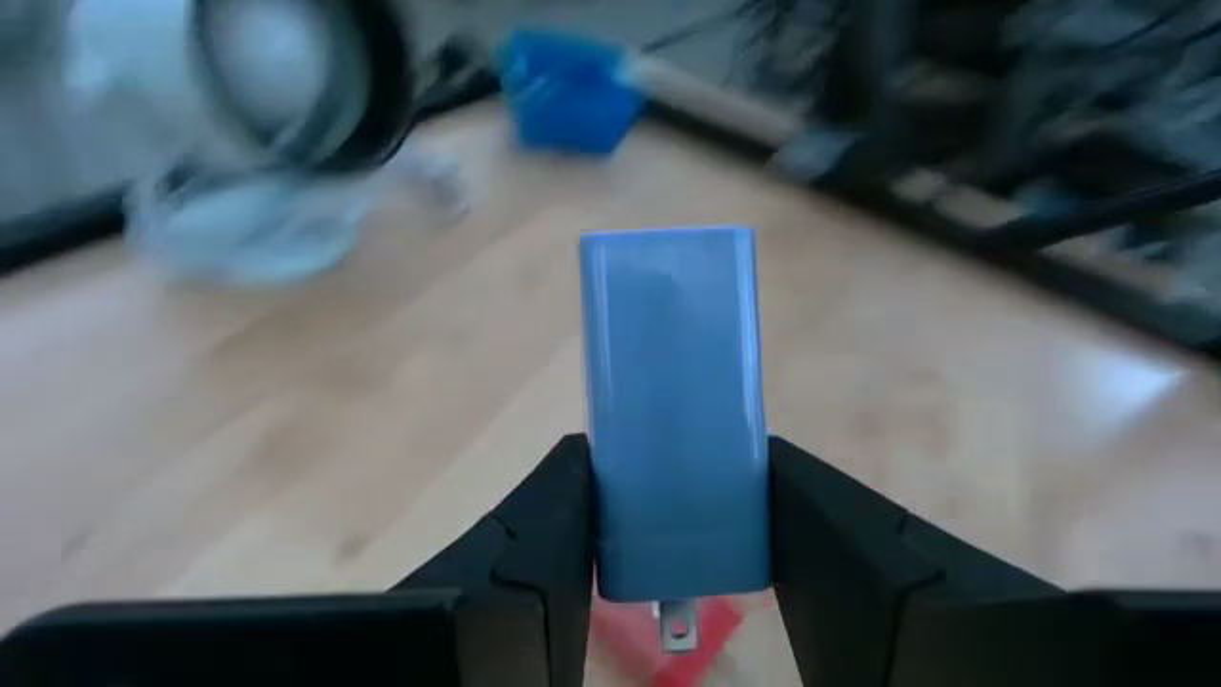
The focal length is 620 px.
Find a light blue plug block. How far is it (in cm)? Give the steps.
Pixel: (668, 277)
Edge pixels: (665, 230), (687, 598)
Size in pixels = √((687 - 665)² + (598 - 230)²) = 369 px
Physical size ≈ 5.2 cm
Distance from the camera = focal length × physical size / size in pixels = 620 × 5.2 / 369 = 8.7 cm
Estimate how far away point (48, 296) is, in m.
0.31
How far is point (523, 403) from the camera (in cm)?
33.1
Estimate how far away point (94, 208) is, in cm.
34.5
